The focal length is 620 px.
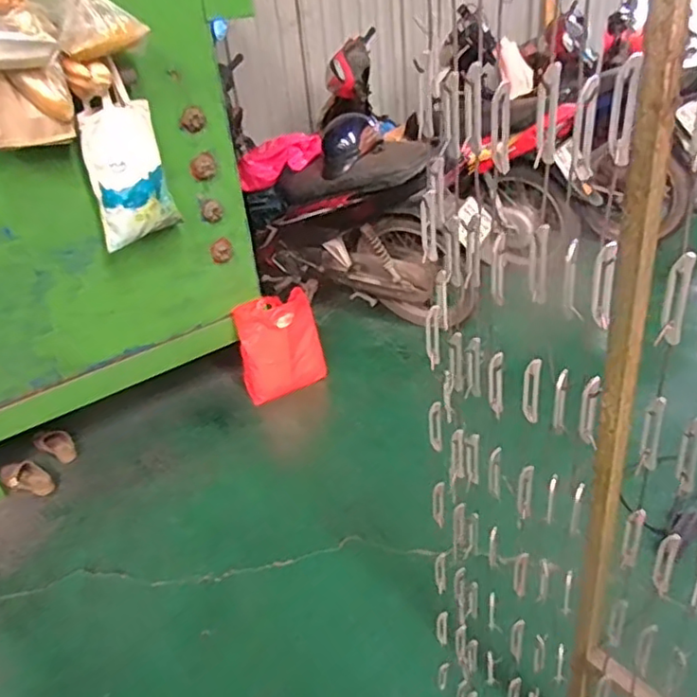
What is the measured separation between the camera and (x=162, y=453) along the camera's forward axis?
213.7 cm

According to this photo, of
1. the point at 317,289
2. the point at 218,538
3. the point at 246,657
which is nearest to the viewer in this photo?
the point at 246,657

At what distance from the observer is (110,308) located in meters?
2.01

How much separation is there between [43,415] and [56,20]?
118.8cm

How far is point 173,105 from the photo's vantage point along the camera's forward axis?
1863mm

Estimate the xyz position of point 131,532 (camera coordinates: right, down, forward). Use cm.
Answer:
(-64.1, 54.3, 182.1)

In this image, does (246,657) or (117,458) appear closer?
(246,657)

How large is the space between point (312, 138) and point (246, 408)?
3.531 ft

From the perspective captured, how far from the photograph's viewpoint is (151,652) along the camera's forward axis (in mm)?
1461

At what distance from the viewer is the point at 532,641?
0.37 meters

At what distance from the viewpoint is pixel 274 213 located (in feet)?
8.59

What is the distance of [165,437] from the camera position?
2.21m

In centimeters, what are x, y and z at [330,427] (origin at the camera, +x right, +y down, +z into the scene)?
(-6.5, 29.5, 230.2)

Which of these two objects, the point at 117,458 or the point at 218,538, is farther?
the point at 117,458

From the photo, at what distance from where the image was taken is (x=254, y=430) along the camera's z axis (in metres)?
2.20

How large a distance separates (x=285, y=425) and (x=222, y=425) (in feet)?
0.74

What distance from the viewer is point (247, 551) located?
5.568 feet

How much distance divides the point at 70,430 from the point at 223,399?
0.53 meters

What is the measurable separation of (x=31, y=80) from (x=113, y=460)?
3.998ft

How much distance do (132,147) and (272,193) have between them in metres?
0.89

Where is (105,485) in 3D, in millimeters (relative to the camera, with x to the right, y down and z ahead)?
(-803, 452, 2041)

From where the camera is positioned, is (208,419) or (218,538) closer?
(218,538)

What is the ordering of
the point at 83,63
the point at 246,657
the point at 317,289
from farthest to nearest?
the point at 317,289 > the point at 83,63 > the point at 246,657
